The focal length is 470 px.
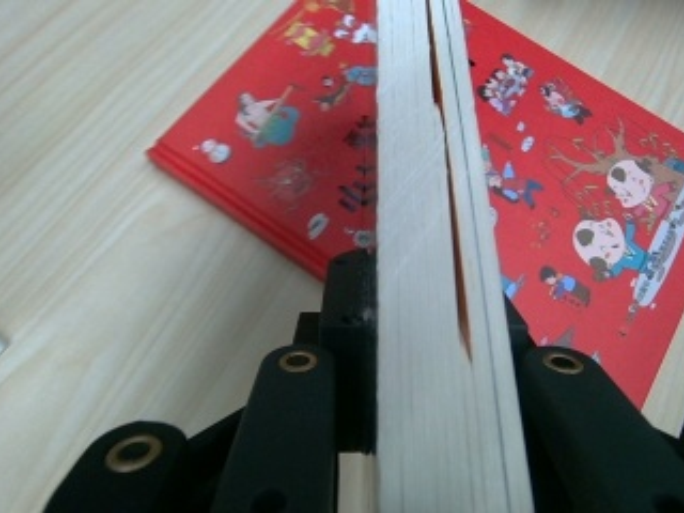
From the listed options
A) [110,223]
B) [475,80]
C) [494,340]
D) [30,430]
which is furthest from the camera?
[475,80]

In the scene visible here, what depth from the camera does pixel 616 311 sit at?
0.678 feet

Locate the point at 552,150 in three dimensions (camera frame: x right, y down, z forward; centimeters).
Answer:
(10.6, -5.3, 22.9)

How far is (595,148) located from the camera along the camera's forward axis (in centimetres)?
23.1

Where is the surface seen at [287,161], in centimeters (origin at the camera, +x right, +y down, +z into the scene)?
(-2.5, -4.4, 21.8)

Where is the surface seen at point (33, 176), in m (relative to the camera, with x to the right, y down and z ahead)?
(-0.143, -0.037, 0.220)

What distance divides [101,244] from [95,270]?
0.012 metres

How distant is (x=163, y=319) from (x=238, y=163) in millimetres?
77

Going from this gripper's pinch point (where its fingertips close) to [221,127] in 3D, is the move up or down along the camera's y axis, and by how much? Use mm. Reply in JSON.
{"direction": "up", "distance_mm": 69}

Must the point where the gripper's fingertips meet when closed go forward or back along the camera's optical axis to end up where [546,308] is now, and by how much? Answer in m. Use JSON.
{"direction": "forward", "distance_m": 0.092}

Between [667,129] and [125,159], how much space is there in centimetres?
27.8

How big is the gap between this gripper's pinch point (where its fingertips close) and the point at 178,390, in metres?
0.127

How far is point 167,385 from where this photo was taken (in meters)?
0.197

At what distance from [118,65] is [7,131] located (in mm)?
61

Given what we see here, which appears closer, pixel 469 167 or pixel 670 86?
pixel 469 167

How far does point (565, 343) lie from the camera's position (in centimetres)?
20.1

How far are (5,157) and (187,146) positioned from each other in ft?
0.282

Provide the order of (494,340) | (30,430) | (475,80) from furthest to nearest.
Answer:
(475,80)
(30,430)
(494,340)

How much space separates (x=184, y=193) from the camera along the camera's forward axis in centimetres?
22.2

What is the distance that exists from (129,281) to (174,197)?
4.3 cm

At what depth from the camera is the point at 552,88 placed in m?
0.240

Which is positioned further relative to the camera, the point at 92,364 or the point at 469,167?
the point at 92,364

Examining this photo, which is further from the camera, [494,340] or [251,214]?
[251,214]

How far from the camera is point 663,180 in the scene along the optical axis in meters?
0.228

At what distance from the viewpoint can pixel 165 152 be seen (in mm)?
217

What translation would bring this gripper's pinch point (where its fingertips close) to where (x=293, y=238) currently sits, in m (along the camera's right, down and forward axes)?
(-0.036, -0.016, 0.095)

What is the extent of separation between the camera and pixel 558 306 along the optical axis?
0.206m
